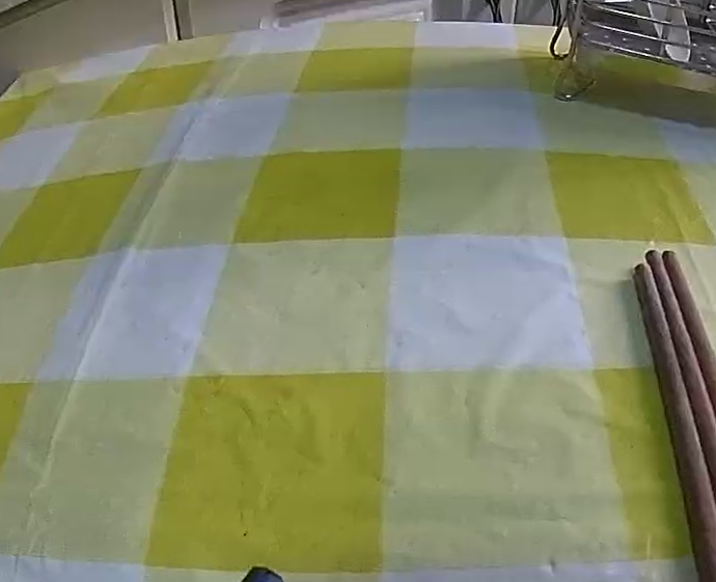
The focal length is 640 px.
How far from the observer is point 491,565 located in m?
0.128

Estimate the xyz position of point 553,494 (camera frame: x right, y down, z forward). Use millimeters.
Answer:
(45, 47, 139)

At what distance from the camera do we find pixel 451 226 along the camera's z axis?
21.7 centimetres

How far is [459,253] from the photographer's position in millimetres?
206

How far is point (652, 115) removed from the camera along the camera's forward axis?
0.275 m

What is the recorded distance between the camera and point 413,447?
15.3 centimetres

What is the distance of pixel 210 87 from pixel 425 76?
0.112 meters

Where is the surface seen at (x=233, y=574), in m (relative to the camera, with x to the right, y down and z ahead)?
(-0.031, 0.062, 0.134)

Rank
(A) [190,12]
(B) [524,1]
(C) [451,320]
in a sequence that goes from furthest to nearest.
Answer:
(B) [524,1]
(A) [190,12]
(C) [451,320]

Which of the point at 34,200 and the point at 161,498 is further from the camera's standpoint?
the point at 34,200

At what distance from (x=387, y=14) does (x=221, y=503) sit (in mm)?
464

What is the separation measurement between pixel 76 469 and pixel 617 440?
0.477 ft

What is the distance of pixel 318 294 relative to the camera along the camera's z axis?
7.78 inches

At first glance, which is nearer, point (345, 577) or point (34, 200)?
point (345, 577)

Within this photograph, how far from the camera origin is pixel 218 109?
303 millimetres

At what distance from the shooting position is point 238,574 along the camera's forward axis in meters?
0.134

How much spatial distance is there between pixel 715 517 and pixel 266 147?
0.220m

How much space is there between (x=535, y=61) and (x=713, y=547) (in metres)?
0.273

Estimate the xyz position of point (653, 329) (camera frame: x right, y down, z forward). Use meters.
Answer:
(0.085, 0.010, 0.171)

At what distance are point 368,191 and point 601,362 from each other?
0.358 feet

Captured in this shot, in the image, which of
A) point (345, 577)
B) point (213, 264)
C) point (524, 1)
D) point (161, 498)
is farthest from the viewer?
point (524, 1)

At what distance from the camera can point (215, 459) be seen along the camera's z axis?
15.7 cm

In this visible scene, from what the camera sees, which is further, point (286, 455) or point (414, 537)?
point (286, 455)
